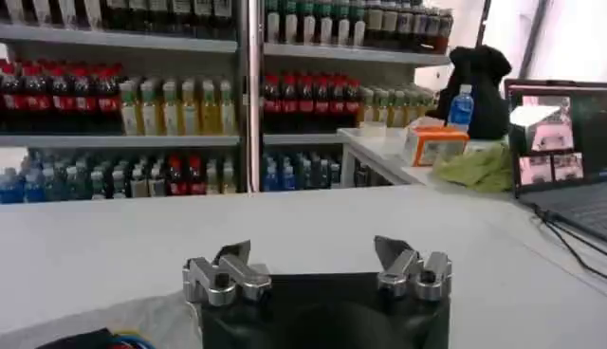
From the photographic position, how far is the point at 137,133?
3.949 feet

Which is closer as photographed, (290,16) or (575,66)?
(290,16)

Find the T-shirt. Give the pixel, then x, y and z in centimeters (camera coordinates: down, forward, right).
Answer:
(142, 318), at (13.5, 30.6, -16.2)

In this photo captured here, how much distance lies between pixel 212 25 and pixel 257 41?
24.9cm

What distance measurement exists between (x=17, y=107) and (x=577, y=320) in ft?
5.07

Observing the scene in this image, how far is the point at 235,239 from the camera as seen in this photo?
1.470 feet

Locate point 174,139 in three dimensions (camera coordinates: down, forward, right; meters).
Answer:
(-0.156, 1.215, -0.514)

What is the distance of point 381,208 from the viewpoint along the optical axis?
1.883 feet

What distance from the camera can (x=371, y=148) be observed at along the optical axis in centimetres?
98.3

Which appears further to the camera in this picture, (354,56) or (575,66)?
(575,66)

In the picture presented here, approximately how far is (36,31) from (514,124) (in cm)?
142.2

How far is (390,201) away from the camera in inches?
23.78

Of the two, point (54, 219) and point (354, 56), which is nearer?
point (54, 219)

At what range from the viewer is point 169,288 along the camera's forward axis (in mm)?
346

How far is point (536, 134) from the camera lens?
0.67 m

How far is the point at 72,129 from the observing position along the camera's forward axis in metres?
1.15

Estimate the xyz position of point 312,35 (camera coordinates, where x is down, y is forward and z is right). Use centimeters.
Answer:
(-59.3, 128.4, 2.1)

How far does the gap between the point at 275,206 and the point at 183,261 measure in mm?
198
